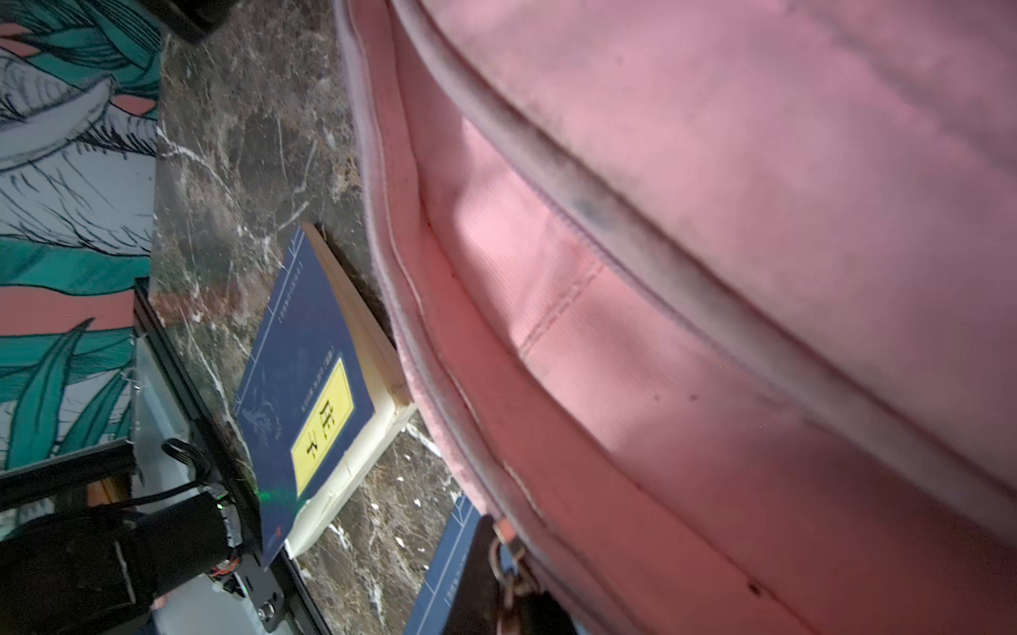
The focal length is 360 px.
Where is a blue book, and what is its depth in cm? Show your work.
Pixel: (323, 406)
Opposite edges: (291, 240), (341, 504)
Span in pixels = √((341 - 291)² + (504 - 240)²) = 269 px
Actual span ≈ 15.9 cm
Depth = focal length × actual span / span in pixels = 360 × 15.9 / 269 = 21.3 cm
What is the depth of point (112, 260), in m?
0.423
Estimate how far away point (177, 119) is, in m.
0.320
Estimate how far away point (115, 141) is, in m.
0.369
